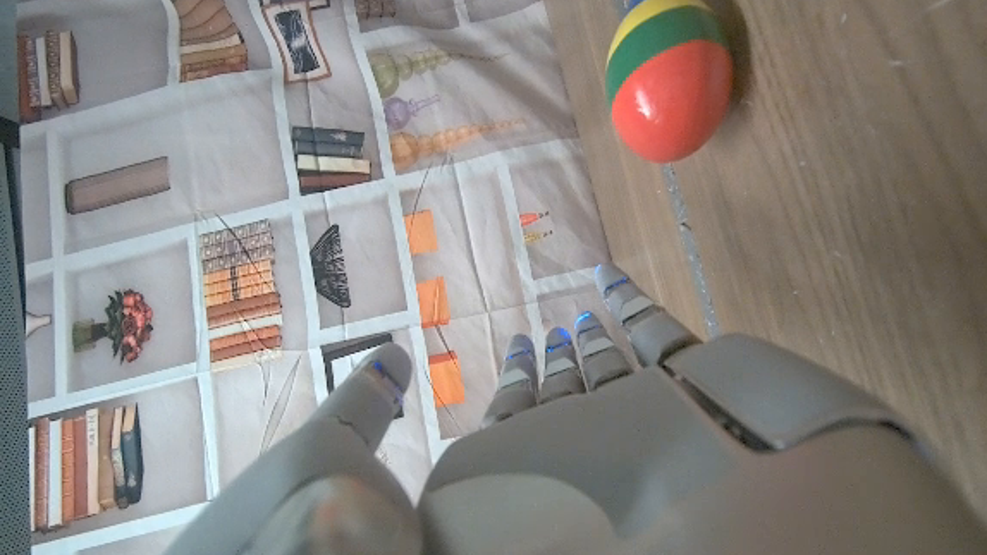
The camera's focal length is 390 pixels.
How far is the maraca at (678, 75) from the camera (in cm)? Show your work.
Real size: about 5.3 cm
Opposite edges: (607, 75), (733, 75)
Size in the image = 733 - 607 = 126 px
Depth = focal length * real size / size in the image = 390 * 5.3 / 126 = 16.4 cm
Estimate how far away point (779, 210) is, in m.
0.170
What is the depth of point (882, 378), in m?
0.137
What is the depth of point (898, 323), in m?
0.126
